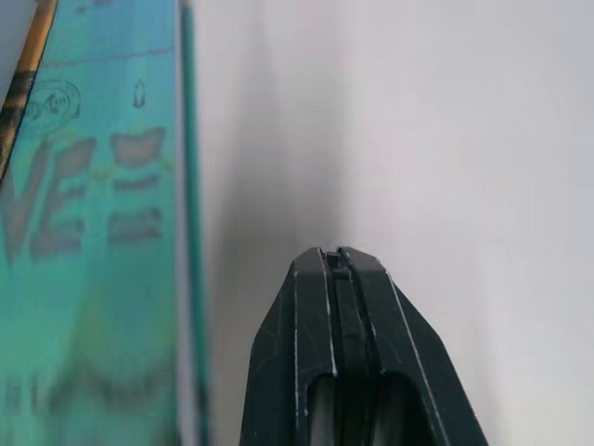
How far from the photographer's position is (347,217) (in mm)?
152

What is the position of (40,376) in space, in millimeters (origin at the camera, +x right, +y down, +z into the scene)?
(-56, 35, 82)

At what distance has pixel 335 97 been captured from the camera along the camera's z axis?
0.18 metres

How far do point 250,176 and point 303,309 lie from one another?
99mm

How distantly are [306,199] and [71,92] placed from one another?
9.5 cm

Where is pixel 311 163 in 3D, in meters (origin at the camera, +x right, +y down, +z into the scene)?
(0.010, -0.027, 0.164)

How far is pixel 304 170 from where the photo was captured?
162 mm

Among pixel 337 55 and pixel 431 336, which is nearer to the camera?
pixel 431 336

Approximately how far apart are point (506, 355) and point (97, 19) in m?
0.20

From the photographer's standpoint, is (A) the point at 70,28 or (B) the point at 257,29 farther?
(B) the point at 257,29

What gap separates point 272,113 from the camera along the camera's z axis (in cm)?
17.5

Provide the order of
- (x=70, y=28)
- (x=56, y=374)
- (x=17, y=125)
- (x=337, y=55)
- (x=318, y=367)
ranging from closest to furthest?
(x=318, y=367) → (x=56, y=374) → (x=17, y=125) → (x=70, y=28) → (x=337, y=55)

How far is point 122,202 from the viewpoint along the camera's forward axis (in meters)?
0.10

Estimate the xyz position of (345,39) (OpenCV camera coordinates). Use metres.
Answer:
(0.030, -0.100, 0.198)

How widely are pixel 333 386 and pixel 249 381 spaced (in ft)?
0.04

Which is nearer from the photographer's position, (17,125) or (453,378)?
(453,378)

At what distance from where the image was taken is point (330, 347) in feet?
0.20

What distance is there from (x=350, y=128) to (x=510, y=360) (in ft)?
0.38

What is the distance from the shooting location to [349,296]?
7.1 centimetres

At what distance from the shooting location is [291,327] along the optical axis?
0.07 m

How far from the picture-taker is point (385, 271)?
0.07 metres

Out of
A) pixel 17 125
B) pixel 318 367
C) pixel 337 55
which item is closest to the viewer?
pixel 318 367

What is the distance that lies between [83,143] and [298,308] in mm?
89
